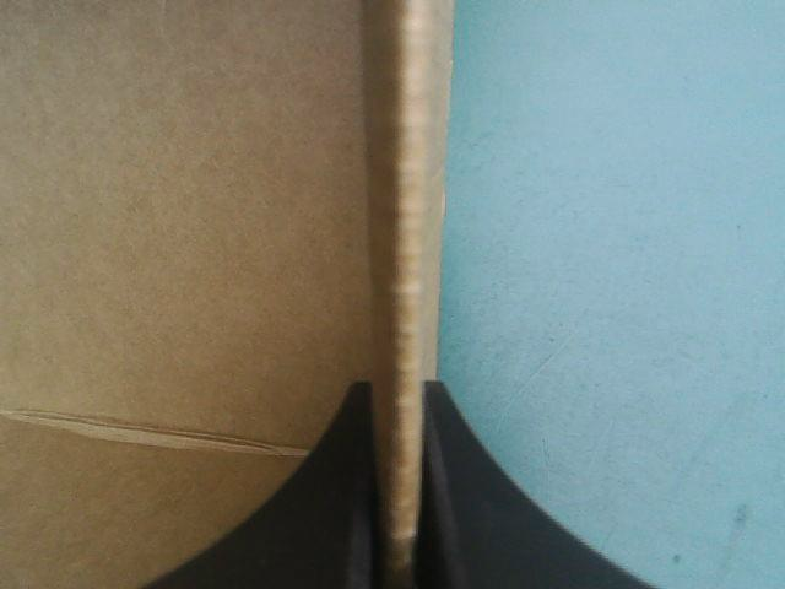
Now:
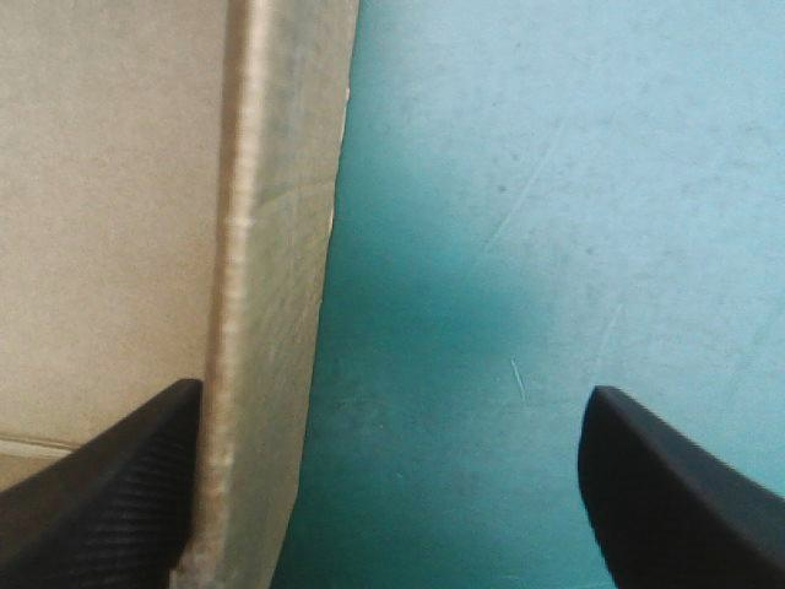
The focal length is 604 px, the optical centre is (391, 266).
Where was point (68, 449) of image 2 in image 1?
[278, 434]
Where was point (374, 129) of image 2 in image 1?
[489, 294]
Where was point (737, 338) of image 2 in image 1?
[680, 455]
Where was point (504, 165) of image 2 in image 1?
[555, 327]
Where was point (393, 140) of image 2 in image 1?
[497, 302]
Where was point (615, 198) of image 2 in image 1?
[614, 357]
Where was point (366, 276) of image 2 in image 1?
[469, 371]
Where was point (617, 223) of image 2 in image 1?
[614, 372]
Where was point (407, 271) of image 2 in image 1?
[493, 373]
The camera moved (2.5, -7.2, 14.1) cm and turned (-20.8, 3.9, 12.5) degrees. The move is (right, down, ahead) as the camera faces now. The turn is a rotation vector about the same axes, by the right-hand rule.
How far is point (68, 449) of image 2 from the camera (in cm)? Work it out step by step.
Match in image 1: (278, 434)
Lens distortion: small
Without the rotation = (278, 434) rotated by (20.8, -3.9, -12.5) degrees = (255, 237)
Disparity in y = 237 - 449 = -212 px
Pixels from centre = 237 - 266 = -29 px
Depth = (focal length * move down - pixels from centre * move ahead) / disparity = (604 * (-7.2) - (-29) * 14.1) / (-212) = (-4348.8 - (-408.9)) / (-212) = -3939.9 / (-212) = 18.6 cm
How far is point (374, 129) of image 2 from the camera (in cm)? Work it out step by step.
Match in image 1: (489, 294)
Lens distortion: small
Without the rotation = (489, 294) rotated by (20.8, -3.9, -12.5) degrees = (430, 52)
Disparity in y = 52 - 129 = -77 px
Pixels from centre = 52 - 266 = -214 px
Depth = (focal length * move down - pixels from centre * move ahead) / disparity = (604 * (-7.2) - (-214) * 14.1) / (-77) = (-4348.8 - (-3017.4)) / (-77) = -1331.4 / (-77) = 17.3 cm
